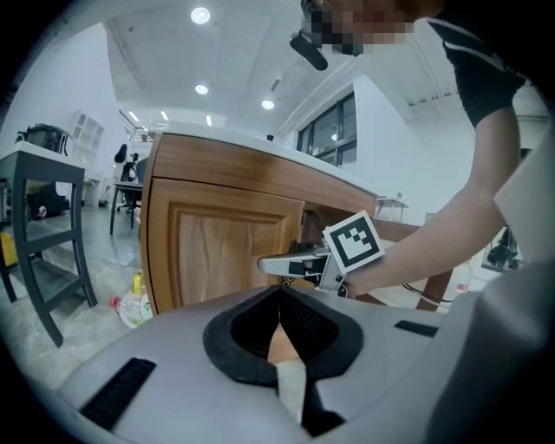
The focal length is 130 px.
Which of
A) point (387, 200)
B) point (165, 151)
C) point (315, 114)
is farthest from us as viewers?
point (315, 114)

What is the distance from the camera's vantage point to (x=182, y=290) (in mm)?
192

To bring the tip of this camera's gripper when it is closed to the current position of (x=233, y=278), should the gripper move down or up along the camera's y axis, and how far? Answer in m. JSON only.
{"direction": "down", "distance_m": 0.058}

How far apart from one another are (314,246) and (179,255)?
24.0 cm

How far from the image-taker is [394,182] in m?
1.865

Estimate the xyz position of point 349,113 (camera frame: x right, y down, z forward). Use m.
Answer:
(2.243, -3.391, 3.151)

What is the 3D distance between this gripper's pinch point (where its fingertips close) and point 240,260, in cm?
14.4

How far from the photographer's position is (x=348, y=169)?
3174mm

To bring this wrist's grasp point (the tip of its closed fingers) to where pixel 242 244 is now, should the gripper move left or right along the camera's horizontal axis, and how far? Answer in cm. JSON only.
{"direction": "left", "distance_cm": 7.2}

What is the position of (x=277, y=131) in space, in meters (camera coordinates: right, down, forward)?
(-0.004, -4.400, 5.750)

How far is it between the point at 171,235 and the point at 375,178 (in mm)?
3046

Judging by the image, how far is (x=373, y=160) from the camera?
222.4 centimetres

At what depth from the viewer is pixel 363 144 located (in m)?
2.394

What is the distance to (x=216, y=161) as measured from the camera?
0.191 metres

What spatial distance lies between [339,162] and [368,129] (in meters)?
1.277

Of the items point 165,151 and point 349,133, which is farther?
point 349,133

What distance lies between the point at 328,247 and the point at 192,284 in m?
0.241

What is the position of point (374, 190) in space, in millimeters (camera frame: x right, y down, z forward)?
(300, -94, 351)

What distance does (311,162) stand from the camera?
10.13 inches

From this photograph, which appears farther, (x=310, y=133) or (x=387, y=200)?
(x=310, y=133)

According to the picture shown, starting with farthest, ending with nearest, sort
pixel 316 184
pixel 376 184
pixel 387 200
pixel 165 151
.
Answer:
1. pixel 376 184
2. pixel 387 200
3. pixel 316 184
4. pixel 165 151

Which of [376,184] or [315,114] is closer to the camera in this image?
[376,184]

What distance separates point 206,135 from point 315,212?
0.577 meters

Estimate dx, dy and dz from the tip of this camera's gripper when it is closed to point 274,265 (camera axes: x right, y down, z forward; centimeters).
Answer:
(-1.4, 1.8, 8.8)

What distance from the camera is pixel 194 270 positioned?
0.655 feet

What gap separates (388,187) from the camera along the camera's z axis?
1.965 metres

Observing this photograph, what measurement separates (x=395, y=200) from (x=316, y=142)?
425.8cm
